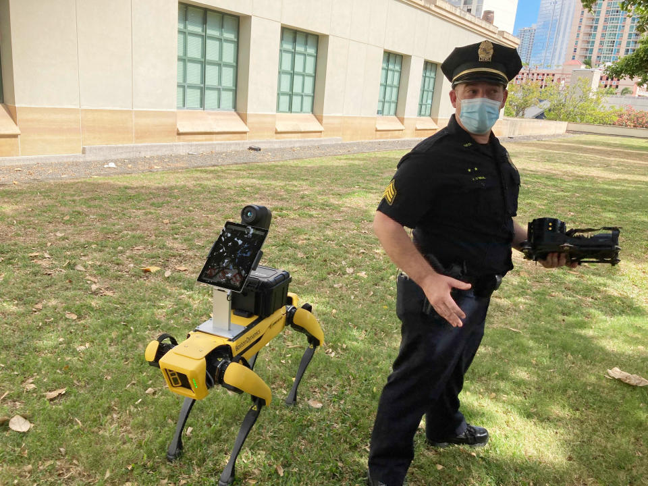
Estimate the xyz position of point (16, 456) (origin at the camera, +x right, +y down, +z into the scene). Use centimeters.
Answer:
(-168, 117, 269)

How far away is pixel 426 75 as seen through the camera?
26828mm

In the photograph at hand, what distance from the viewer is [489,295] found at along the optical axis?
8.00ft

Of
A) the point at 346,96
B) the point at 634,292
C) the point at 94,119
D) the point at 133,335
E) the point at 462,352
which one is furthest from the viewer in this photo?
the point at 346,96

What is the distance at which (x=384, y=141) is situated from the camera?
920 inches

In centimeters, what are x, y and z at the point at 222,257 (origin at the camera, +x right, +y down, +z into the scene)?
(-51, 7, 245)

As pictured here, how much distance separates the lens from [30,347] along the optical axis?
3699 millimetres

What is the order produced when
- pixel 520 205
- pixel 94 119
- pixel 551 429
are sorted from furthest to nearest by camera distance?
pixel 94 119 > pixel 520 205 > pixel 551 429

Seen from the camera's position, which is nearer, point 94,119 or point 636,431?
point 636,431

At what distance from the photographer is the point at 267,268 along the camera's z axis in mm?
2879

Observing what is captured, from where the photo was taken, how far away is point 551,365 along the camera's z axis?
412cm

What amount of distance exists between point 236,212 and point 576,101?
60.2m

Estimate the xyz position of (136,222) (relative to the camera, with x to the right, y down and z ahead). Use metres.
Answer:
(-2.65, -0.29, 6.90)

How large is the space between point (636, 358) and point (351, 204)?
5646 mm

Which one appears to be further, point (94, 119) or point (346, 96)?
point (346, 96)

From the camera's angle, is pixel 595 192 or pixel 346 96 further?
pixel 346 96

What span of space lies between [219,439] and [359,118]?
19997 mm

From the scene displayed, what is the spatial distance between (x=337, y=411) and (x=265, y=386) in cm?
102

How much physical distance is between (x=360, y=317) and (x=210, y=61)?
13.1 meters

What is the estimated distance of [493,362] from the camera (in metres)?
4.09

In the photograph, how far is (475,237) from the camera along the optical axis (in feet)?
7.62

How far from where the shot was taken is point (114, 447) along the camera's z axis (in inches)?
110

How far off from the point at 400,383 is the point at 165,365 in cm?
113
